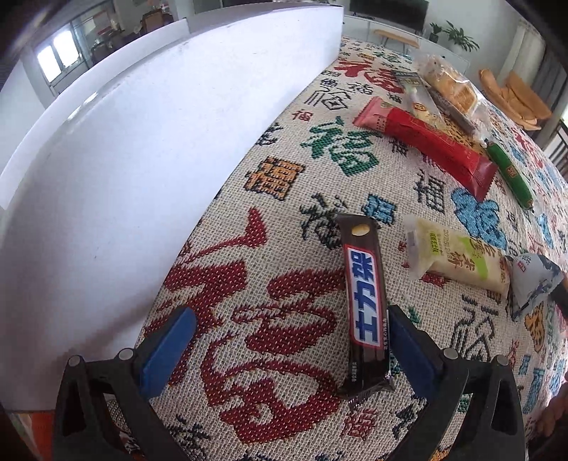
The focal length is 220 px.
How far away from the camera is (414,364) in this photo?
0.218 feet

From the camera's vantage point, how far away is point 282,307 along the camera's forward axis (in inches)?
4.39

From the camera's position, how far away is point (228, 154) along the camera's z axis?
5.15 inches

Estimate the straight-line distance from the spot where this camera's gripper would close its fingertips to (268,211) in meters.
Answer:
0.056

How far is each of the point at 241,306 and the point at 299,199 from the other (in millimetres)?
74

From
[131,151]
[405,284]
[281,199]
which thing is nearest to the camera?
[131,151]

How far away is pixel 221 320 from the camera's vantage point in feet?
0.356

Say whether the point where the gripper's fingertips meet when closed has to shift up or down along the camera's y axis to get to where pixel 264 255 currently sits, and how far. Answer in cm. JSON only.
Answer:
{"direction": "up", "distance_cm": 2.8}

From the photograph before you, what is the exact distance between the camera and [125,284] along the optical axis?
0.274 ft

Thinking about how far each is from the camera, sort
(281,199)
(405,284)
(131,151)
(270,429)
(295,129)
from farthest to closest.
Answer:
(295,129) > (281,199) > (405,284) > (270,429) > (131,151)

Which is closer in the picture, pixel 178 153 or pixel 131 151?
pixel 131 151

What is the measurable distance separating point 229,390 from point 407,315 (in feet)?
0.351

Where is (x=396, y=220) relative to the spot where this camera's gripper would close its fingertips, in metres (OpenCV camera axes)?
(0.072, -0.051, 0.001)

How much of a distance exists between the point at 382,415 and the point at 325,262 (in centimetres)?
9.6

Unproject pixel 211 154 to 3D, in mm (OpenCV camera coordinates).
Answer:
(-44, -52, 114)

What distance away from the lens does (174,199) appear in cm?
10.0

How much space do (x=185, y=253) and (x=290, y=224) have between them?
67 mm

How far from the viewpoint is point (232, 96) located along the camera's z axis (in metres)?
0.103

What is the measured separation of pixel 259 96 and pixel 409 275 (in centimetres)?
15.5

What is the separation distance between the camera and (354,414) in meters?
0.086

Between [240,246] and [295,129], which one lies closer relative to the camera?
[240,246]

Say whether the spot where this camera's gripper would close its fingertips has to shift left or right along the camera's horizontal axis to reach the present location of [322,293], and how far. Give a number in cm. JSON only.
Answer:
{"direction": "right", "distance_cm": 1.9}

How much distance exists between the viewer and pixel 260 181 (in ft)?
0.473

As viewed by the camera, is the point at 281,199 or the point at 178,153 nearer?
the point at 178,153

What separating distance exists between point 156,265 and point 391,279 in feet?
0.436

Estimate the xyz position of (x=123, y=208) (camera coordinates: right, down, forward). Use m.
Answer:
(-0.066, -0.015, 0.070)

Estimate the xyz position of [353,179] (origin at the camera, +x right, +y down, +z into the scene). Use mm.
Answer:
(47, -45, 144)
